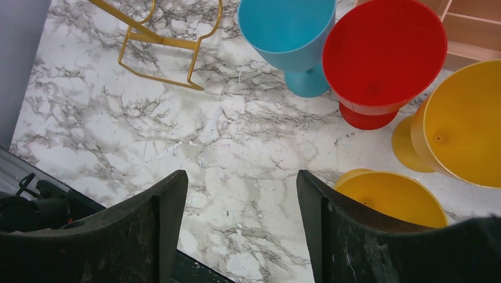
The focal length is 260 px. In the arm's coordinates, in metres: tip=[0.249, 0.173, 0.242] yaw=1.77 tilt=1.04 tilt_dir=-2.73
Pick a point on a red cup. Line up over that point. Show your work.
Red cup: at (385, 48)
Spot straight below the gripper: (305, 174)
Error right in the picture ≈ 0.094 m
Error up in the picture ≈ 0.107 m
Picture right, in the arm's axes = (cos(yaw), sin(yaw)) = (cos(1.77), sin(1.77)) = (-0.198, 0.980)
Picture up, in the arm's axes = (-sin(yaw), cos(yaw)) = (-0.980, -0.198)
Move = error right · picture right + error up · picture up = 0.094 · (-0.198, 0.980) + 0.107 · (-0.980, -0.198) = (-0.123, 0.071) m
New position = tip + move = (0.249, 0.173) + (-0.123, 0.071) = (0.126, 0.244) m
Distance to move = √((-0.123)² + 0.071²) = 0.142 m
Lined up already (within 0.02 m)? 0.142 ≥ 0.02, so no
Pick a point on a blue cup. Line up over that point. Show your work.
Blue cup: at (286, 26)
Spot straight below the gripper: (305, 174)
Error right in the picture ≈ 0.004 m
Error up in the picture ≈ 0.158 m
Picture right, in the arm's axes = (cos(yaw), sin(yaw)) = (cos(1.77), sin(1.77)) = (-0.198, 0.980)
Picture up, in the arm's axes = (-sin(yaw), cos(yaw)) = (-0.980, -0.198)
Move = error right · picture right + error up · picture up = 0.004 · (-0.198, 0.980) + 0.158 · (-0.980, -0.198) = (-0.156, -0.027) m
New position = tip + move = (0.249, 0.173) + (-0.156, -0.027) = (0.093, 0.146) m
Distance to move = √((-0.156)² + (-0.027)²) = 0.158 m
Lined up already (within 0.02 m)? 0.158 ≥ 0.02, so no
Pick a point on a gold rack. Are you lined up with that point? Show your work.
Gold rack: at (179, 43)
Spot straight below the gripper: (305, 174)
Error right in the picture ≈ -0.174 m
Error up in the picture ≈ 0.203 m
Picture right, in the arm's axes = (cos(yaw), sin(yaw)) = (cos(1.77), sin(1.77)) = (-0.198, 0.980)
Picture up, in the arm's axes = (-sin(yaw), cos(yaw)) = (-0.980, -0.198)
Move = error right · picture right + error up · picture up = -0.174 · (-0.198, 0.980) + 0.203 · (-0.980, -0.198) = (-0.164, -0.211) m
New position = tip + move = (0.249, 0.173) + (-0.164, -0.211) = (0.085, -0.038) m
Distance to move = √((-0.164)² + (-0.211)²) = 0.267 m
Lined up (within 0.02 m)? 0.267 ≥ 0.02, so no
